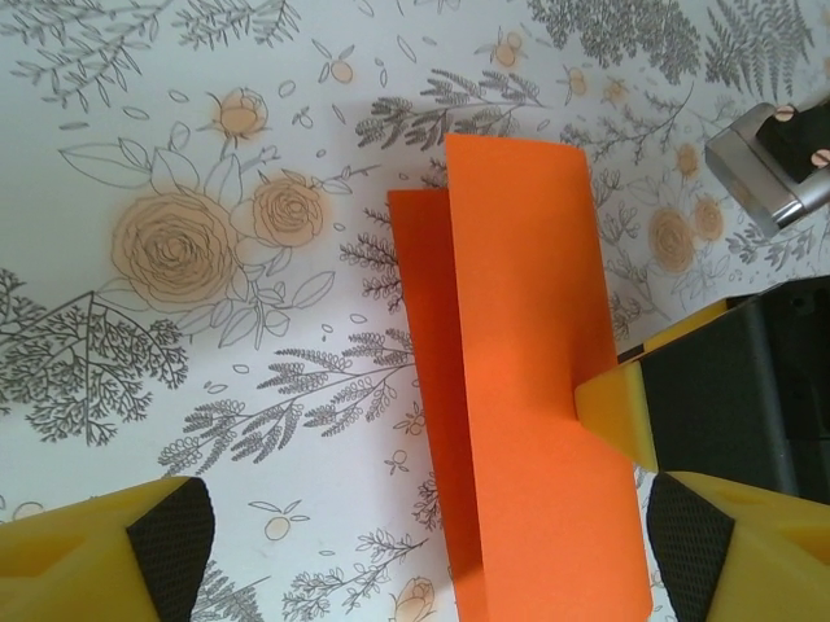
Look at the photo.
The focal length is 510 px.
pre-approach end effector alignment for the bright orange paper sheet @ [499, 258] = right: 27 mm, up: 9 mm
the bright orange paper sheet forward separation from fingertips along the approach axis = 105 mm
